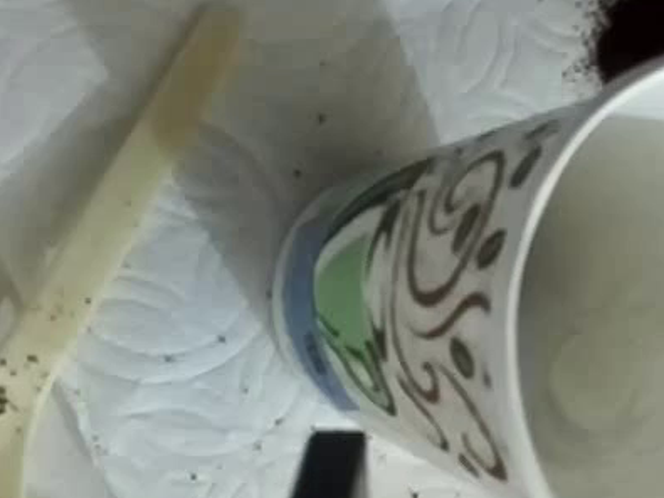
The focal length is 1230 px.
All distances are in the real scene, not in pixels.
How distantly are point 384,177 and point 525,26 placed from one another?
2.99 inches

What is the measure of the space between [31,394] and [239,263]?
5.4 centimetres

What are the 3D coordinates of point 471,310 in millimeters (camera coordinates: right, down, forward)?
(21, 9, 186)

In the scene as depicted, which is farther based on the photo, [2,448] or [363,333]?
[2,448]

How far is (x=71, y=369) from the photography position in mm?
259

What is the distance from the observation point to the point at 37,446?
25.8 cm

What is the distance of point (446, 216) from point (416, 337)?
0.021 metres

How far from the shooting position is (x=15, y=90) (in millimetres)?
255

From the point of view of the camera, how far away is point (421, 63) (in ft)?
0.959

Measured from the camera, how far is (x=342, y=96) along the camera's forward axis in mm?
284

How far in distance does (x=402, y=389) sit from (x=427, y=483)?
8.8 cm

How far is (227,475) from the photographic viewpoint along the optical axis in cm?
27.4

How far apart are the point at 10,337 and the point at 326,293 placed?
6.2 centimetres

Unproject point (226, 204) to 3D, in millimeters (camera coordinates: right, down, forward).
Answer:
(-22, -9, 273)

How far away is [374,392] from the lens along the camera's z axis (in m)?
0.232

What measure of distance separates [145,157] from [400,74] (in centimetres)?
6.5

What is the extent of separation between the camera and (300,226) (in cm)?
27.5

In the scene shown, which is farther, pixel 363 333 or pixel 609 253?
pixel 609 253

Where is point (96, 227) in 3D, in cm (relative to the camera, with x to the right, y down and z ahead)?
(-4.7, -0.4, 25.5)

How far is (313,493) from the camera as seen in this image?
0.139 meters

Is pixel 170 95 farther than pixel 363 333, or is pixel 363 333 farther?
pixel 170 95
